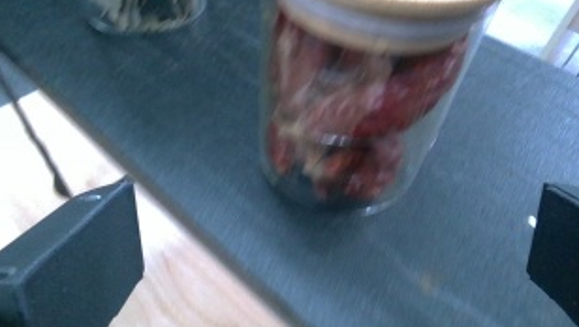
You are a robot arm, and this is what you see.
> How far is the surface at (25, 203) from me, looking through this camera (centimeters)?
The camera is 38.2 centimeters from the surface at (25, 203).
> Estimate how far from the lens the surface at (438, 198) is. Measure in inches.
That's 6.0 inches.
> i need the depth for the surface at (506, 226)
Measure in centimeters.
It's roughly 14.6 centimeters from the lens.
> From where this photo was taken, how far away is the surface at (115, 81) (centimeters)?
It's about 18.7 centimeters away.
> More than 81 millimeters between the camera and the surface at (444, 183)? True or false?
True.
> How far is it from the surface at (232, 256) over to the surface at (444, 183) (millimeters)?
Close to 85 millimeters.
